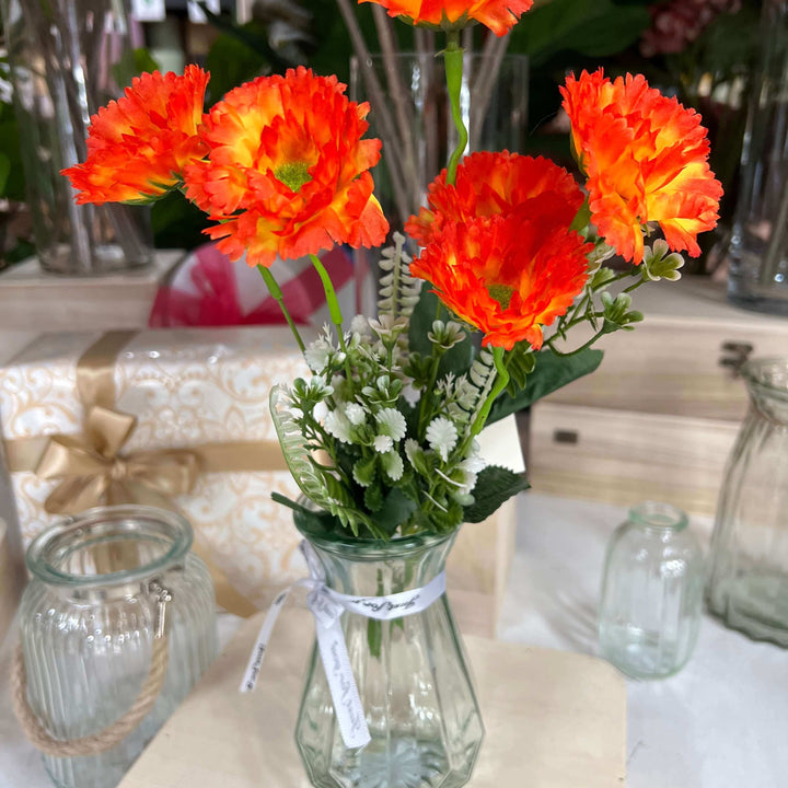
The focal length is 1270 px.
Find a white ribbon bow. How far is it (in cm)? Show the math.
Position in the image: (334, 638)
Endpoints: (251, 691), (441, 572)
Apparent size = sqrt((441 - 251)^2 + (691 - 572)^2) = 224 px
Real size: about 11.3 cm
Distance = focal length * real size / apparent size = 1270 * 11.3 / 224 = 64.1 cm
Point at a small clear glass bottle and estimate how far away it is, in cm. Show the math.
Position in the image: (650, 593)
Endpoints: (644, 676), (659, 503)
Apparent size = sqrt((659 - 644)^2 + (676 - 503)^2) = 174 px
Real size: about 11.4 cm
Distance = focal length * real size / apparent size = 1270 * 11.4 / 174 = 83.2 cm
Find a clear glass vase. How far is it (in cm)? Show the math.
Position in the image: (431, 119)
Endpoints: (374, 170), (528, 69)
Apparent size = sqrt((528 - 374)^2 + (170 - 69)^2) = 184 px
Real size: about 13.4 cm
Distance = focal length * real size / apparent size = 1270 * 13.4 / 184 = 92.5 cm
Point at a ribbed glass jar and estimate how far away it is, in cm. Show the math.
Position in the image: (392, 676)
Endpoints: (387, 543), (398, 786)
Apparent size = sqrt((398 - 387)^2 + (786 - 543)^2) = 243 px
Real size: about 12.7 cm
Distance = focal length * real size / apparent size = 1270 * 12.7 / 243 = 66.4 cm
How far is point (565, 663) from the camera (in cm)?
75.3
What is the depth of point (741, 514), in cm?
88.1
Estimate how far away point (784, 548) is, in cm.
88.1
